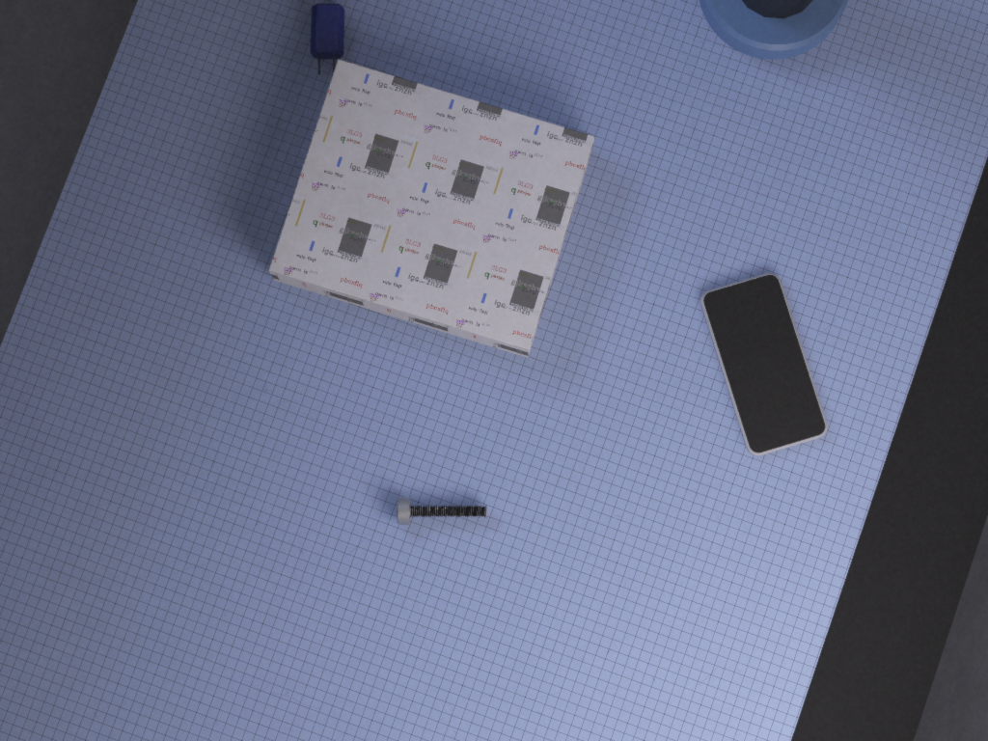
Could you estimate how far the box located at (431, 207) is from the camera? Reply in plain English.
Measured from the camera, the box located at (431, 207) is 170 cm away.

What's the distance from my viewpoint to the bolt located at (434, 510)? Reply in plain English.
The camera is separated from the bolt located at (434, 510) by 170 cm.

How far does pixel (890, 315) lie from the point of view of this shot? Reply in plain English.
Seen from the camera, pixel (890, 315) lies at a depth of 174 cm.

